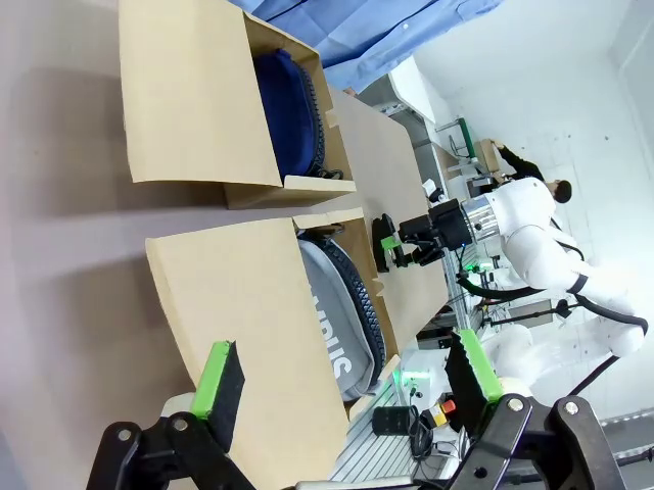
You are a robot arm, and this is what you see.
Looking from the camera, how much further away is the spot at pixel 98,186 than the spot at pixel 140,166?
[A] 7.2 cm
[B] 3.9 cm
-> [A]
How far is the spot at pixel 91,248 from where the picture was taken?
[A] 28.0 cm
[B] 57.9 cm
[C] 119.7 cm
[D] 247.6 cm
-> [A]
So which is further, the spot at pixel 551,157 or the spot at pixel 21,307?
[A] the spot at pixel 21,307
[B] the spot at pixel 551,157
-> [B]
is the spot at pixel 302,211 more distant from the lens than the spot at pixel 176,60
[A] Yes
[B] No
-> [A]
